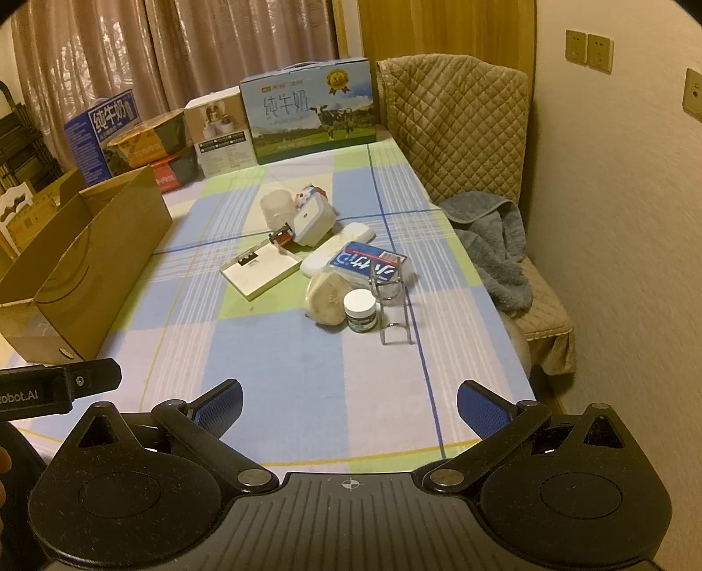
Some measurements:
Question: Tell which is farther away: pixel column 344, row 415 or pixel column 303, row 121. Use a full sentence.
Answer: Checking pixel column 344, row 415 against pixel column 303, row 121, the farther from the camera turns out to be pixel column 303, row 121.

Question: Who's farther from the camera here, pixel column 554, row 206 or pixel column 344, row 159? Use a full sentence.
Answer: When pixel column 554, row 206 and pixel column 344, row 159 are compared by camera distance, the farther is pixel column 554, row 206.

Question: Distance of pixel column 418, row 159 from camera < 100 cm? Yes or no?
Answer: yes

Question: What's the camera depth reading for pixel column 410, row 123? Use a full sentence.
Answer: The distance from the camera to pixel column 410, row 123 comes out to 72.6 cm.

